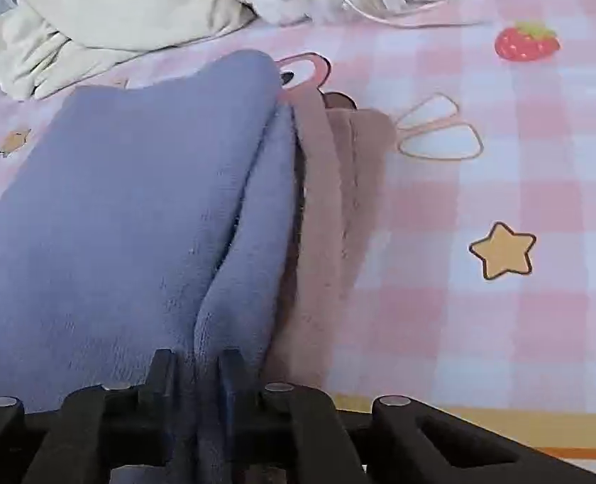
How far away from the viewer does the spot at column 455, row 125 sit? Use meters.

0.233

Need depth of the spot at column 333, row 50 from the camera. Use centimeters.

30.7

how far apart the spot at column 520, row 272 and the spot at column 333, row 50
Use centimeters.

18.9

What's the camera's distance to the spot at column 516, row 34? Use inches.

10.2

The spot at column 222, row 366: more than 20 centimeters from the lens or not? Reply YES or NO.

NO.

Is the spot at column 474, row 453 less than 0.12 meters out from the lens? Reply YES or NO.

YES.

